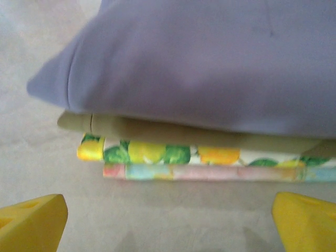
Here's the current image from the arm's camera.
By how much should the gripper move forward to bring its tips level with the floral-print skirt at pixel (174,155)? Tell me briefly.
Answer:
That'd be 3.2 cm.
In the end effector's frame, what is the left/right and up/down move toward the floral-print skirt at pixel (174,155)? Tell me briefly.
Answer:
It needs 0.3 cm to the right and 0.5 cm up.
